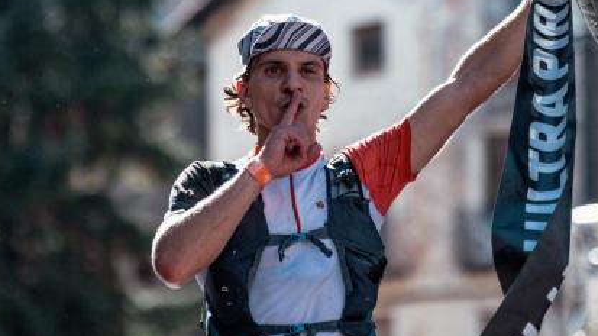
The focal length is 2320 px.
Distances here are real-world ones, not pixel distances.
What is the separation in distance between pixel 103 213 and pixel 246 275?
29.4 m

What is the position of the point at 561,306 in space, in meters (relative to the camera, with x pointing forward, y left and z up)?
(38.79, -4.36, -2.30)

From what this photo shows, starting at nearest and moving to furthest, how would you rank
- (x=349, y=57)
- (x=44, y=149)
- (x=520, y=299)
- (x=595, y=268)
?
(x=520, y=299) → (x=595, y=268) → (x=44, y=149) → (x=349, y=57)

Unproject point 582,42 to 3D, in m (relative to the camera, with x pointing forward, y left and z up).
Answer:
(26.89, -3.28, 1.45)

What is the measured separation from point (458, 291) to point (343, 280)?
37198mm

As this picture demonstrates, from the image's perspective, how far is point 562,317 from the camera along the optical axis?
37.9m

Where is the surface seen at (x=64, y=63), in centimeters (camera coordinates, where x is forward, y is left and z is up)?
(3510, 355, 159)

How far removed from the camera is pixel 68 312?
3382cm

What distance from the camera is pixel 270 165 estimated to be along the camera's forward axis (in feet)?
19.1

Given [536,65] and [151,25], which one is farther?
[151,25]

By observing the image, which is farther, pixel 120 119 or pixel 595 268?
pixel 120 119

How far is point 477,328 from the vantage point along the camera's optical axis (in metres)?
43.0

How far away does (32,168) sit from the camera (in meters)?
34.2

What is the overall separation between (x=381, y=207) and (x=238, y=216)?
511 mm

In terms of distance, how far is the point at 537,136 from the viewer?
6248 millimetres

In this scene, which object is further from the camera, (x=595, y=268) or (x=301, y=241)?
(x=595, y=268)

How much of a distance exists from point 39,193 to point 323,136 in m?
12.2

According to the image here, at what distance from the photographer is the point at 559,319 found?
38824 millimetres

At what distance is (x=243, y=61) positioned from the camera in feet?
20.1

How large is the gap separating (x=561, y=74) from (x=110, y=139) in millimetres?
29610

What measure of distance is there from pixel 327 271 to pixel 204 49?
42.0 m

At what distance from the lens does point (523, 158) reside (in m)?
6.20

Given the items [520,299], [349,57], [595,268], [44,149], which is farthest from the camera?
[349,57]
